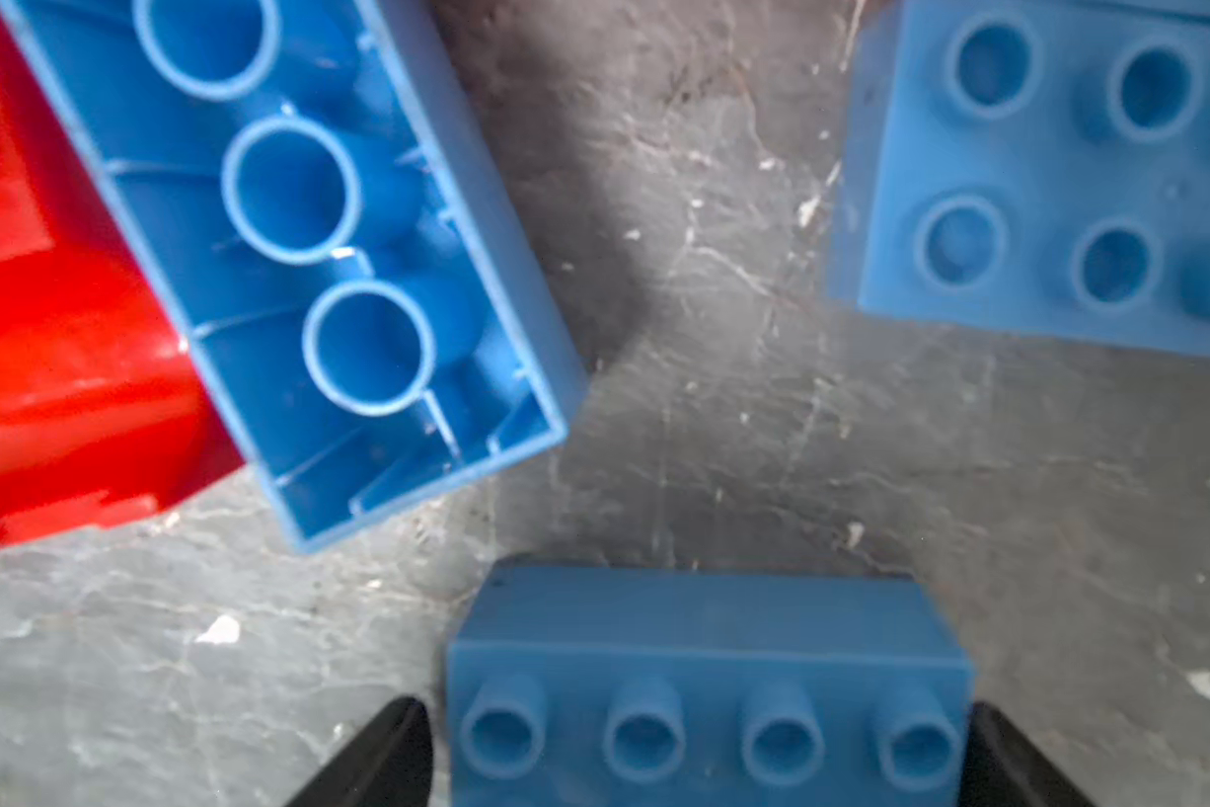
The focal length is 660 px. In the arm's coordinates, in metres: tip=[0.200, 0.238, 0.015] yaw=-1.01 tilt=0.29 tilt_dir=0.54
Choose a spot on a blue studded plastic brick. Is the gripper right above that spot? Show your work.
Blue studded plastic brick: at (700, 728)
Spot straight below the gripper: (693, 730)
Offset right in the image: about 0.001 m
Offset up in the image: about 0.009 m
Image right, in the arm's axes = (cos(yaw), sin(yaw)) = (cos(-1.01), sin(-1.01)) = (0.532, -0.847)
Image up, in the arm's axes = (-sin(yaw), cos(yaw)) = (0.847, 0.532)
Move = offset right * image right + offset up * image up = 0.001 * (0.532, -0.847) + 0.009 * (0.847, 0.532) = (0.008, 0.004) m
New position = tip + move = (0.200, 0.238) + (0.008, 0.004) = (0.208, 0.242) m
Length of the move = sqrt(0.008^2 + 0.004^2) = 0.009 m
Lined up (within 0.02 m)? 0.009 < 0.02, so yes
